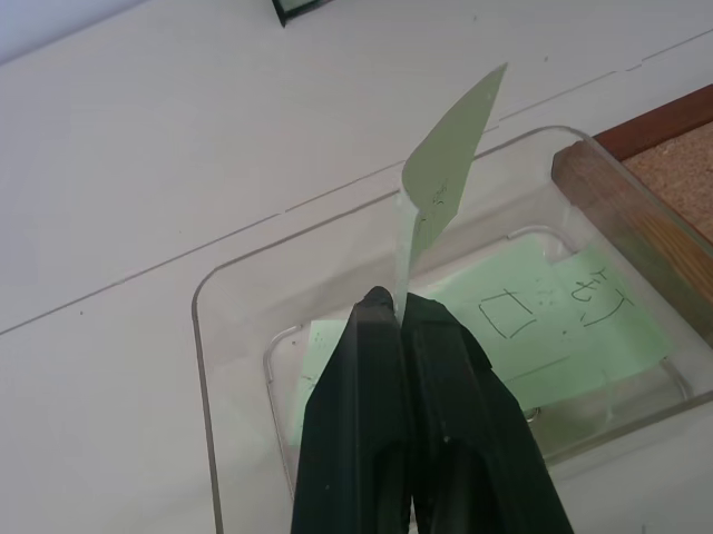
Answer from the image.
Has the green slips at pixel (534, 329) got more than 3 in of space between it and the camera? yes
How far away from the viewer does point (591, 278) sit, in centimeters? 16.6 cm or so.
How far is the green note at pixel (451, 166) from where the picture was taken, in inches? Close to 4.0 in.
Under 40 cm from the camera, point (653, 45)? yes
